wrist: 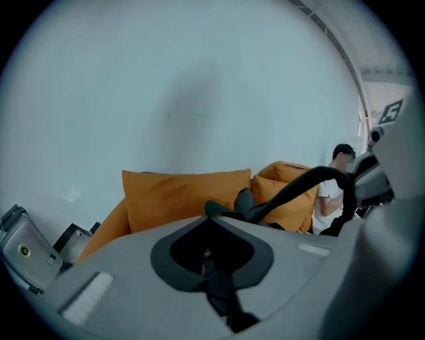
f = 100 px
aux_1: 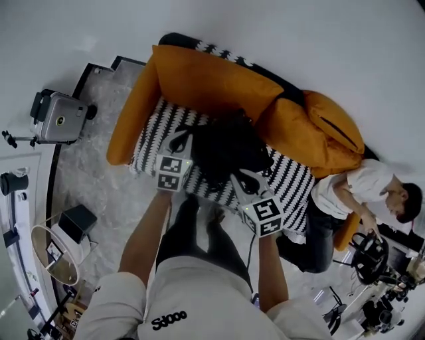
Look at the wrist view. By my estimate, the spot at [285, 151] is 56 centimetres from the camera.
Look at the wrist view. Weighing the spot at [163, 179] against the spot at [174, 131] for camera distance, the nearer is the spot at [163, 179].
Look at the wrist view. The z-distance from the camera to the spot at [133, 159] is 44 centimetres.
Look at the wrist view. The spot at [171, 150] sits 46 centimetres from the camera.
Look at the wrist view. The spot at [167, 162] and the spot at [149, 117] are 23 centimetres apart.
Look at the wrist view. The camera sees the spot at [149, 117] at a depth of 39 centimetres.
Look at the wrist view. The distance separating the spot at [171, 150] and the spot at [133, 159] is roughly 21 centimetres.
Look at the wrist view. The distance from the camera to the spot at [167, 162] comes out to 48 centimetres.
